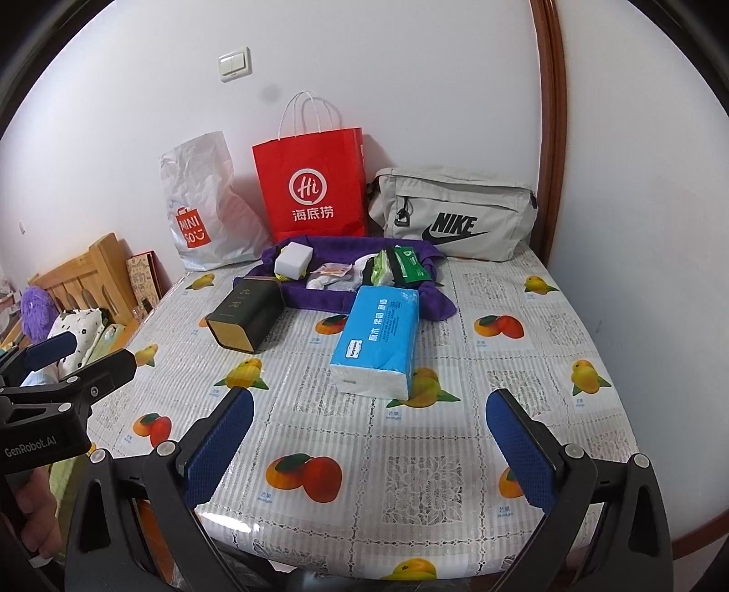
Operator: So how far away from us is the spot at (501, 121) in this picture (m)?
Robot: 0.540
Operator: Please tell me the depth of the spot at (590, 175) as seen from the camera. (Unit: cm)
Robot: 44.0
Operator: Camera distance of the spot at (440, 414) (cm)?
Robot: 30.2
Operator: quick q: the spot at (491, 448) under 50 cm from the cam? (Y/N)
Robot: Y
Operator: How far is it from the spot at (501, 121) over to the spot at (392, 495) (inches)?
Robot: 31.4
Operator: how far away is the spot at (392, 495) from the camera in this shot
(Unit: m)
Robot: 0.232
